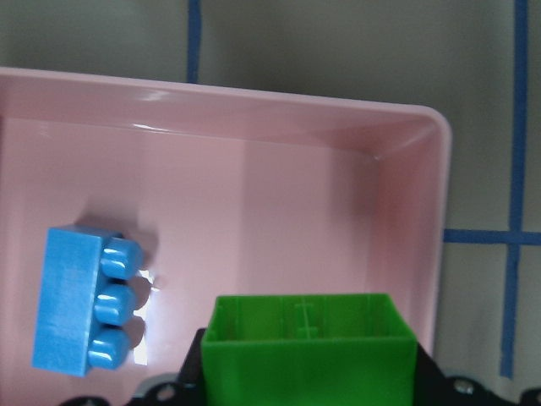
> What left-right shift would put the TCP in line with the blue block at <89, 313>? Report lengths in centimeters. No need to be exact. Return JSON. Positive means right.
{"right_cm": -14}
> how far ahead along the gripper direction is the blue block at <89, 313>
Report lengths in centimeters. No need to be exact. Return JSON.
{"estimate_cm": 10}
> How big is the gap between the gripper tips and the green block at <309, 351>? Report lengths in centimeters. No need to be exact. Return JSON.
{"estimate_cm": 4}
